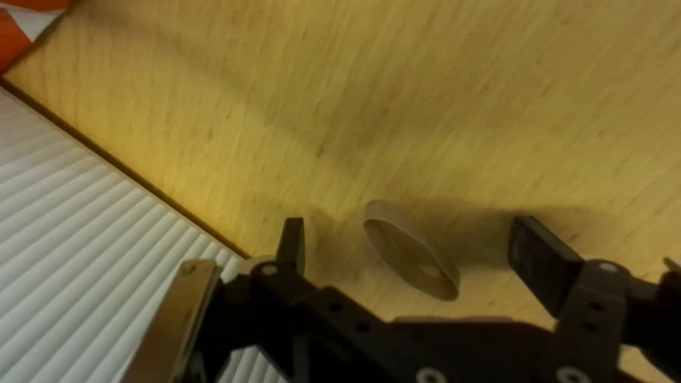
What's the z-distance of the bench located at [341, 80] from the camera? Reply in plain English. Depth: 14.8 cm.
How far does the spot at [541, 137] lie from the point of view of this shot? Reply in plain English. Roughly 14.2 cm.
How far apart, point to point, are the spot at [531, 35] and the bench located at [341, 80]? Reply in plain English. ~6.6 cm
